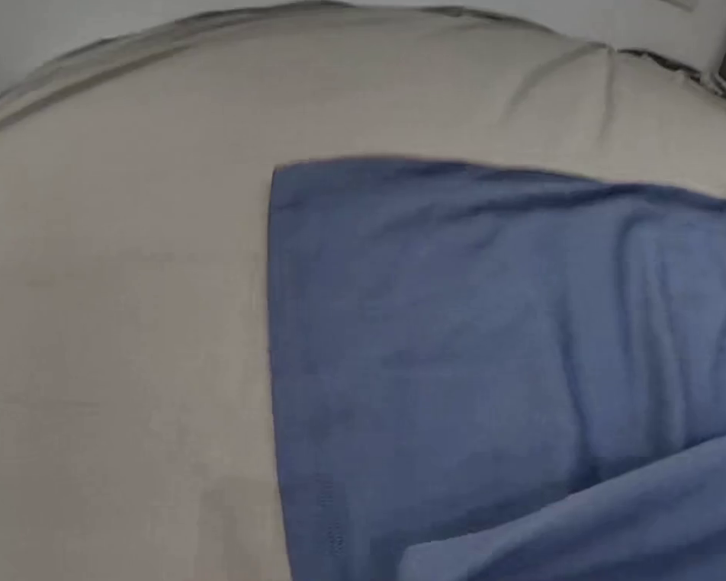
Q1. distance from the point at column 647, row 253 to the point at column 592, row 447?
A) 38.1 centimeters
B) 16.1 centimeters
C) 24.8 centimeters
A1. B

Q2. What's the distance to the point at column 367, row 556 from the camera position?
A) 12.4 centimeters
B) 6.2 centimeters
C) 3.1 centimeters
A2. A

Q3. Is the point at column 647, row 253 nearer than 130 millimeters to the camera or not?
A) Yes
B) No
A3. B

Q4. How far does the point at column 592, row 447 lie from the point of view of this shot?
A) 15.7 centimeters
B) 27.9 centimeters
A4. A

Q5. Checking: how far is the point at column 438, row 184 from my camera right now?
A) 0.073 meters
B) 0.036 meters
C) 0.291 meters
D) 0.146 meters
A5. C

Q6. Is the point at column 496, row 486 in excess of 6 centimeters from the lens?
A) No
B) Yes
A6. B

